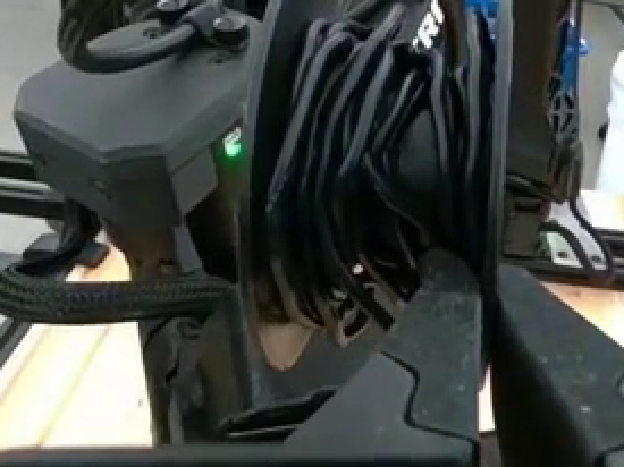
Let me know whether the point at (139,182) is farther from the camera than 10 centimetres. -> yes
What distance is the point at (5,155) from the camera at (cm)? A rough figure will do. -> 72 centimetres
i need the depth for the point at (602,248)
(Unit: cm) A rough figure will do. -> 63 centimetres
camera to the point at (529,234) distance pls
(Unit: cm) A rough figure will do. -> 62 centimetres
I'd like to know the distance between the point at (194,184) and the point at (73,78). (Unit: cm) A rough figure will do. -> 5 centimetres
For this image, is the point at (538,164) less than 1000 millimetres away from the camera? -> yes
